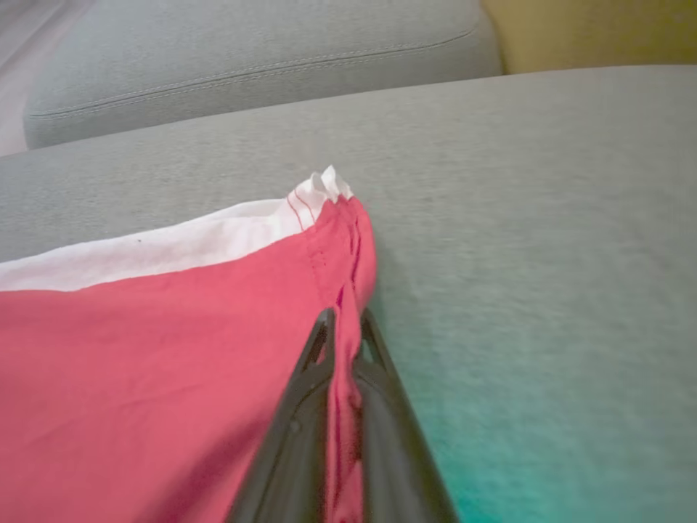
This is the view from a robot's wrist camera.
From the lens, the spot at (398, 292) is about 13.3 cm away.
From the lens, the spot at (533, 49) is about 38.6 cm away.
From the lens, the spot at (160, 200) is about 18.7 cm away.
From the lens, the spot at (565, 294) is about 12.7 cm away.
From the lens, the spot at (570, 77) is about 22.4 cm away.
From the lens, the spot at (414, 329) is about 12.3 cm away.
